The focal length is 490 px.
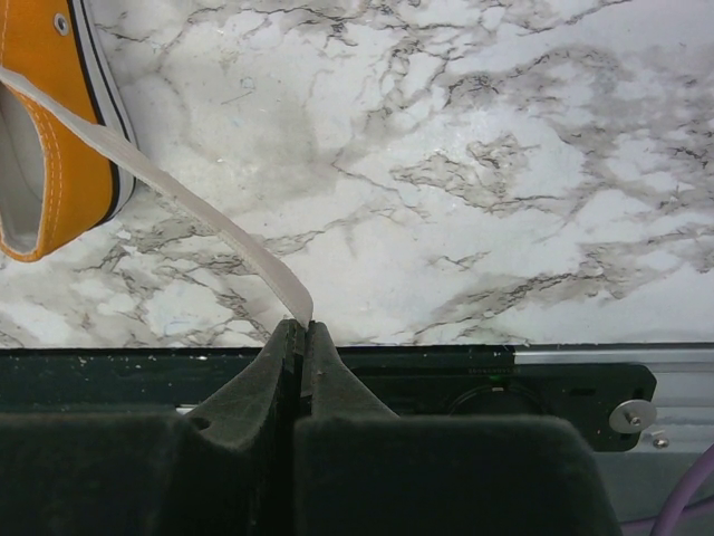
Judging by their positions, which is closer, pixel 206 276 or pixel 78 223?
pixel 78 223

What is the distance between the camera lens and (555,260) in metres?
0.288

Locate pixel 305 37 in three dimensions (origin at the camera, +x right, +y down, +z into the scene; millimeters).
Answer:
(-25, -111, 232)

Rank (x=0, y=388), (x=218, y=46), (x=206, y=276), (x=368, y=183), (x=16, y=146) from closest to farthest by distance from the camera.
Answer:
(x=16, y=146)
(x=218, y=46)
(x=368, y=183)
(x=206, y=276)
(x=0, y=388)

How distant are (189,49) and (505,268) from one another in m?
0.209

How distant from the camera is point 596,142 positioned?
25.5 centimetres

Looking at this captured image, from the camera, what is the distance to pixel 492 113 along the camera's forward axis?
0.817 ft

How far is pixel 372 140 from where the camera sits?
25.5cm

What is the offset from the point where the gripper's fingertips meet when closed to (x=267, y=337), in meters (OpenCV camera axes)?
(-0.044, 0.026, 0.166)

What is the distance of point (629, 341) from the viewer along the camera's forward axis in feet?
1.029

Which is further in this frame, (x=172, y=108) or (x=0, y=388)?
(x=0, y=388)

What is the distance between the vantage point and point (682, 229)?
0.278m

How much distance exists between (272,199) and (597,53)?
0.176m

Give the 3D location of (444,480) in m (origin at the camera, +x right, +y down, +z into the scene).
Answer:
(0.005, 0.013, 0.031)

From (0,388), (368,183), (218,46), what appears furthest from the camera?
(0,388)

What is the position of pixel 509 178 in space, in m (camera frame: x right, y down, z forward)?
(0.081, -0.048, 0.265)

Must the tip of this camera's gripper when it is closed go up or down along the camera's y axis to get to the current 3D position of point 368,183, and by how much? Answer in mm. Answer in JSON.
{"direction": "up", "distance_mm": 66}

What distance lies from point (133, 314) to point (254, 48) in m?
0.184

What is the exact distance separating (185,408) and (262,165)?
19.4 cm

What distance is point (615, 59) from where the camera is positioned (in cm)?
23.7

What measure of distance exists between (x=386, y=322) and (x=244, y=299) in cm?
9.0

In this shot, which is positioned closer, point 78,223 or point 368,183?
point 78,223

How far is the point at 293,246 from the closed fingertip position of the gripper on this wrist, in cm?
14.1

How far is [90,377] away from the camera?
1.095 ft

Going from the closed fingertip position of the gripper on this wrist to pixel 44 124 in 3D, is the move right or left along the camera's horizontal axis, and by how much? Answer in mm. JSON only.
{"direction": "left", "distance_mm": 114}

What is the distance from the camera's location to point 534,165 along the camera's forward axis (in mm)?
261

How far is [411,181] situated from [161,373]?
21.6 cm
